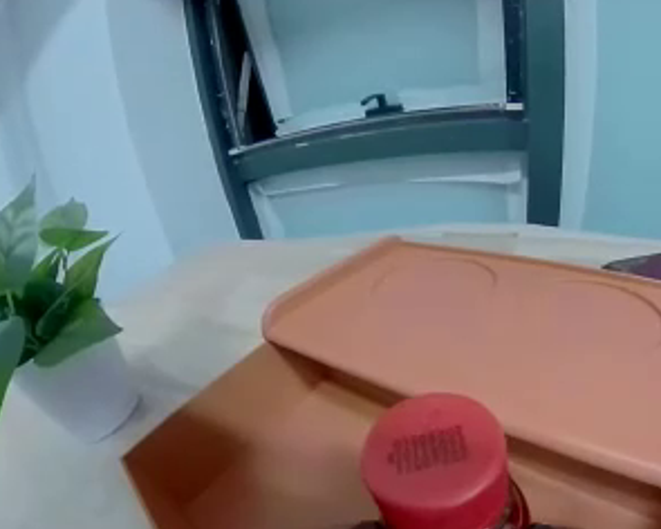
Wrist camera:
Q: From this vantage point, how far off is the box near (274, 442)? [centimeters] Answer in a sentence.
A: The camera's distance to the box near (274, 442) comes out to 20.7cm.
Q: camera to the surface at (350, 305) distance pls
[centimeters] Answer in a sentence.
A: The distance from the camera to the surface at (350, 305) is 22.0cm.
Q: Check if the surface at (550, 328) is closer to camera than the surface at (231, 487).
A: yes
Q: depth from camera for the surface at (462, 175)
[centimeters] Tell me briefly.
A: From the lens, the surface at (462, 175) is about 85.2cm away.
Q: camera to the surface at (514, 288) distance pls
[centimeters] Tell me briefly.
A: The depth of the surface at (514, 288) is 18.4cm.
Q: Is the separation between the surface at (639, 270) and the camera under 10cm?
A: no
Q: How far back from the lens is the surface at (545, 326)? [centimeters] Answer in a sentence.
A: The estimated depth of the surface at (545, 326) from the camera is 14.3cm.
